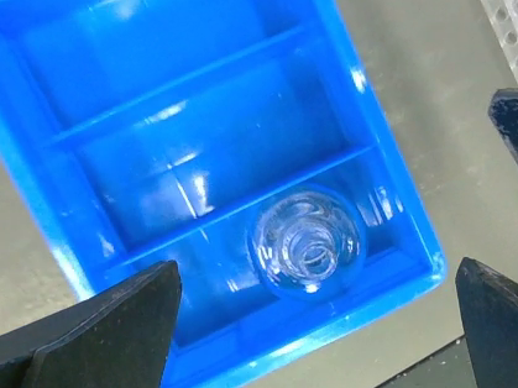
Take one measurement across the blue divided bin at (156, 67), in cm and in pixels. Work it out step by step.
Real size ≈ 19.6 cm
Edge pixels: (16, 181), (341, 21)
Apparent size = √((341 - 16)² + (181 - 21)²) = 362 px
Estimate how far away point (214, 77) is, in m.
0.324
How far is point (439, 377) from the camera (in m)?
0.390
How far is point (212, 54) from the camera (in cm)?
34.0
